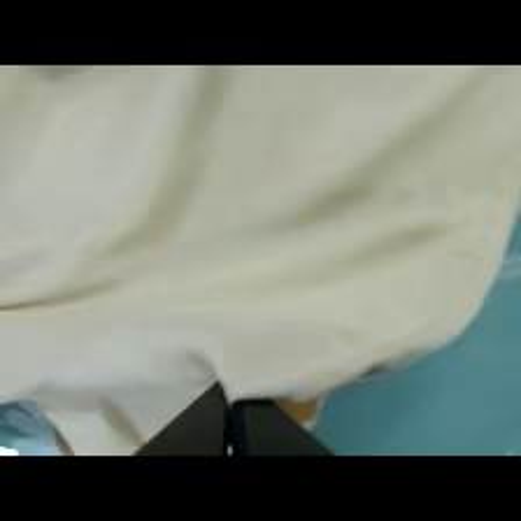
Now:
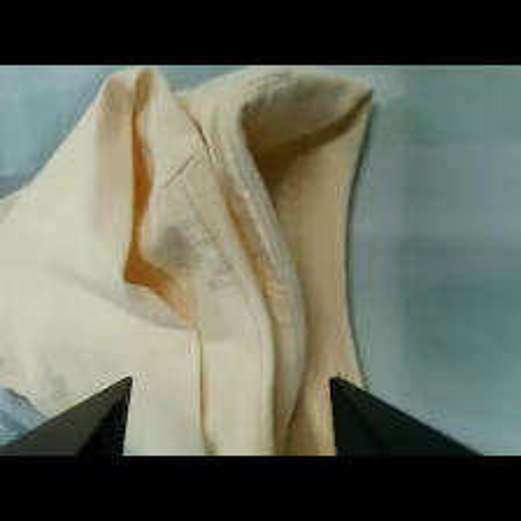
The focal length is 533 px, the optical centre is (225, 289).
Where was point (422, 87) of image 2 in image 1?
out of view
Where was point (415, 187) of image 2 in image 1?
out of view
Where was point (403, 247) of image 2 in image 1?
out of view
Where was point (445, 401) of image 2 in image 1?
out of view
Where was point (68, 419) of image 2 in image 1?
on the gripper
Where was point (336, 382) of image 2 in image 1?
on the gripper
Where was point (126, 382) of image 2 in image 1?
on the gripper
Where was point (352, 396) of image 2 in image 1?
on the gripper
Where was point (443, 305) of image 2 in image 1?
out of view
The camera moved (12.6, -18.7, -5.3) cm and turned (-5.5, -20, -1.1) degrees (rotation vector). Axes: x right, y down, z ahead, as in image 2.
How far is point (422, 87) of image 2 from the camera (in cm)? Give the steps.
Same point in image 1: out of view, so can't triangulate
Depth by eye ≈ 15.8 cm
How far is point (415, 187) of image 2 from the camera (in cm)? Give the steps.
Same point in image 1: out of view, so can't triangulate
Depth by eye ≈ 16.4 cm
